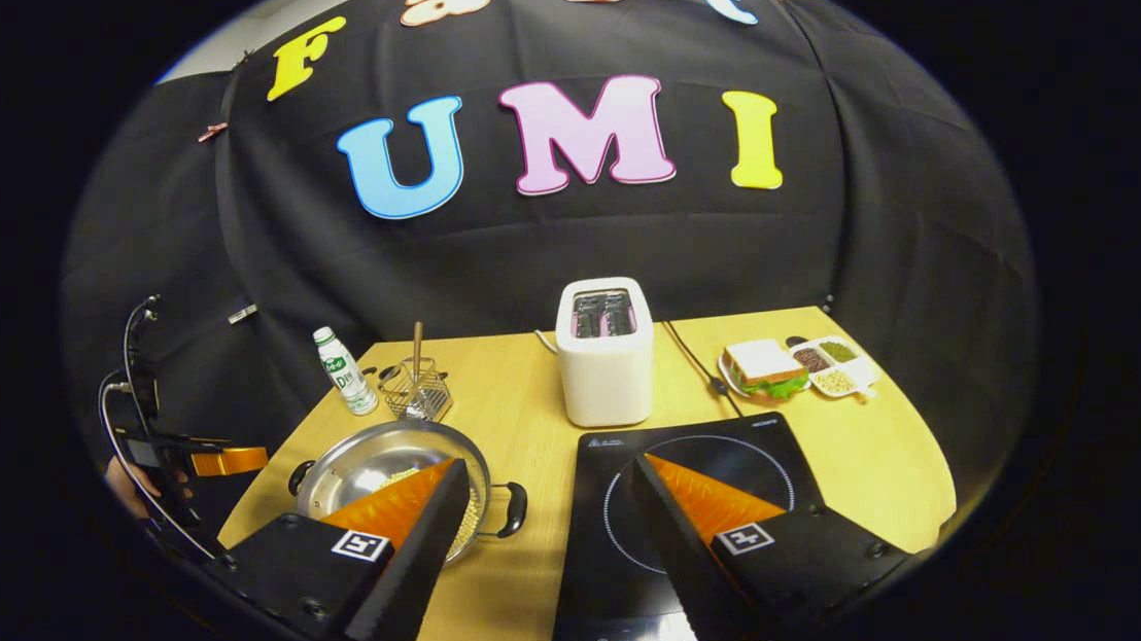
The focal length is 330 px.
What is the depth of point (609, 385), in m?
0.42
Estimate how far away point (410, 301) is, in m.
0.84
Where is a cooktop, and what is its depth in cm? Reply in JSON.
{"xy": [615, 550], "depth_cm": 23.2}
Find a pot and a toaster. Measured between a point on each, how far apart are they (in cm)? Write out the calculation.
Pot: at (391, 448), depth ≈ 40.7 cm
Toaster: at (601, 324), depth ≈ 44.8 cm
Offset across the image ≈ 35.9 cm
Depth offset = 44.8 - 40.7 = 4.1 cm
Total distance = √(offset across the image² + depth offset²) = √(35.9² + 4.1²) = 36.1 cm
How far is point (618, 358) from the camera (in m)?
0.40
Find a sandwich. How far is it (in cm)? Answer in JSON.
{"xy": [762, 365], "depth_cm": 45.0}
